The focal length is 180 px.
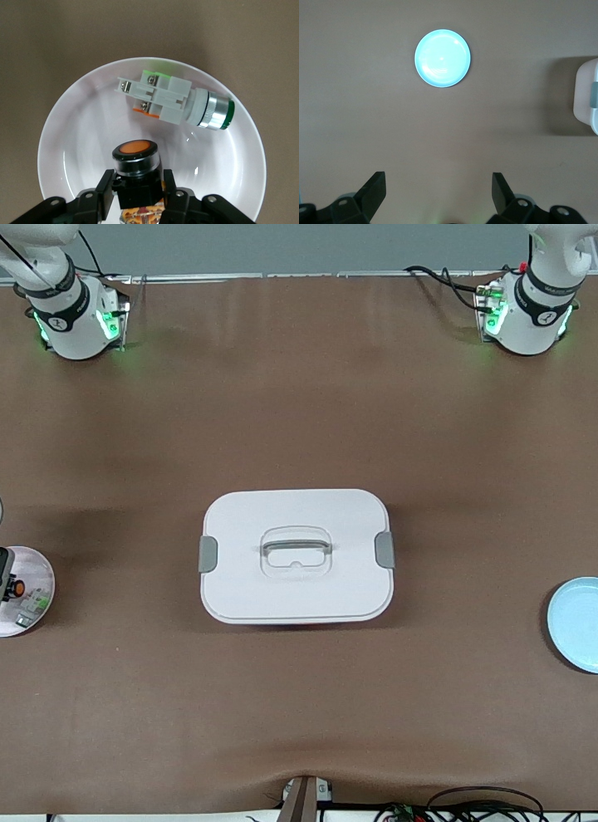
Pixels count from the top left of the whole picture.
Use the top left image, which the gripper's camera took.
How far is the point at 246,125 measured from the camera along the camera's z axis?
0.137 m

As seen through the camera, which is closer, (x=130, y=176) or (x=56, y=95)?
(x=130, y=176)

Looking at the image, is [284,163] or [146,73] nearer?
[146,73]

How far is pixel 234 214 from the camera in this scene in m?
0.093

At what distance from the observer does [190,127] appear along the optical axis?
0.155 metres

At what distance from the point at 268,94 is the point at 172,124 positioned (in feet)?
0.270

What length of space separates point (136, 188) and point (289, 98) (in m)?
0.140

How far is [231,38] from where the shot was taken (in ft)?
0.476

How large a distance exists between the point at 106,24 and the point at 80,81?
5.4 cm

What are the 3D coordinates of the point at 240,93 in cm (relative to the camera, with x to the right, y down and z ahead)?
(7.4, -1.6, 14.9)

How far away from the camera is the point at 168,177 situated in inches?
5.50

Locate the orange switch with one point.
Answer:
(136, 168)

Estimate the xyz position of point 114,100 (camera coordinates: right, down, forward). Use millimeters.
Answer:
(-32, -10, 158)

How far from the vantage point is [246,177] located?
0.488ft

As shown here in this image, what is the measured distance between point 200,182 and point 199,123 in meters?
0.064

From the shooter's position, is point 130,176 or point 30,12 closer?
point 130,176

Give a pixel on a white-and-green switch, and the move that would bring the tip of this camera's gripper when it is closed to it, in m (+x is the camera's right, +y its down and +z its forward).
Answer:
(175, 99), offset (0.027, -0.068, -0.045)

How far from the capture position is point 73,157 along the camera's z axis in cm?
16.8

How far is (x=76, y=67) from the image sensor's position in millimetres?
160
